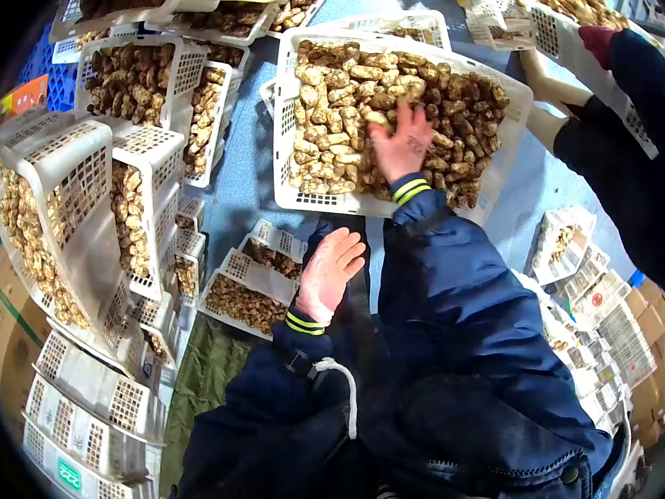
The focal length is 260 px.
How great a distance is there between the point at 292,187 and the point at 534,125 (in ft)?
2.754

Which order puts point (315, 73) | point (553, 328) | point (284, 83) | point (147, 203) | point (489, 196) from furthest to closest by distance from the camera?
point (553, 328)
point (489, 196)
point (315, 73)
point (284, 83)
point (147, 203)

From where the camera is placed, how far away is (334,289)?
408 mm

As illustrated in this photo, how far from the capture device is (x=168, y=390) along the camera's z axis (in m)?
0.950

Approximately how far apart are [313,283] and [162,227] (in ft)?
1.065

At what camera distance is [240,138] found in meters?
0.866

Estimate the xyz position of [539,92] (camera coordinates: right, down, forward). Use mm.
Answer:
(749, -592, 573)

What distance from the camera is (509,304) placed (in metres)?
0.261

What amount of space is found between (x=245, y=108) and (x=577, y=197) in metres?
1.682

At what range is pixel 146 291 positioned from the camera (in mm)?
461

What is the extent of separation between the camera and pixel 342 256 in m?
0.440

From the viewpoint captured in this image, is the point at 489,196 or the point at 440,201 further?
the point at 489,196

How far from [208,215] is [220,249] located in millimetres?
186

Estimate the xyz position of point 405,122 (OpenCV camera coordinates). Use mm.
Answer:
(115, -208, 367)

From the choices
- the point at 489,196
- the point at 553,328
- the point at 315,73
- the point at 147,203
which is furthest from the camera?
the point at 553,328

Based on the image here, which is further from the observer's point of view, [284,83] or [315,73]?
[315,73]

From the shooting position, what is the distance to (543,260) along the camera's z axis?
3.734 feet

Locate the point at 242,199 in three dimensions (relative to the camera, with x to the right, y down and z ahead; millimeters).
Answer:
(-393, -216, 1044)

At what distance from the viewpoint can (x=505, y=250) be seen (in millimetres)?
1201

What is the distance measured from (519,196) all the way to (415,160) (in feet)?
3.200

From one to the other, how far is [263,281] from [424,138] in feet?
2.607

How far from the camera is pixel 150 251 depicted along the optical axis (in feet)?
1.221
